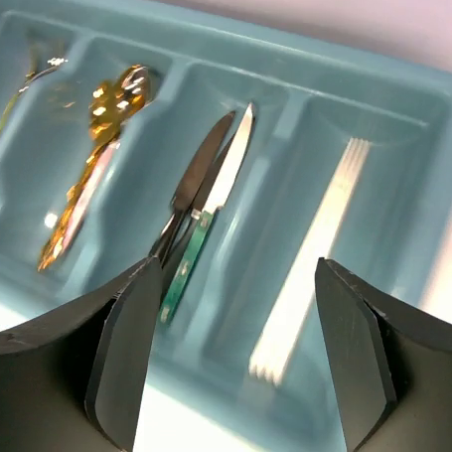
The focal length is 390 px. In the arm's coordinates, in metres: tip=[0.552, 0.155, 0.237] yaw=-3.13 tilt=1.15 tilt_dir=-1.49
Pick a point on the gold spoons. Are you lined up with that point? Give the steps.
Gold spoons: pixel (110, 113)
Spot straight below the gripper: (276, 302)
Error right in the picture ≈ -0.170 m
Error up in the picture ≈ 0.195 m
Picture right, in the arm's axes = (cos(yaw), sin(yaw)) = (cos(-3.13), sin(-3.13)) = (-1.000, -0.012)
Picture up, in the arm's axes = (-sin(yaw), cos(yaw)) = (0.012, -1.000)
Move = error right × picture right + error up × picture up = -0.170 × (-1.000, -0.012) + 0.195 × (0.012, -1.000) = (0.172, -0.193) m
Goal = tip + move = (0.552, 0.155) + (0.172, -0.193) = (0.724, -0.038) m
Length of the move = √(0.172² + (-0.193)²) = 0.259 m
Lined up (within 0.02 m)? 0.259 ≥ 0.02, so no
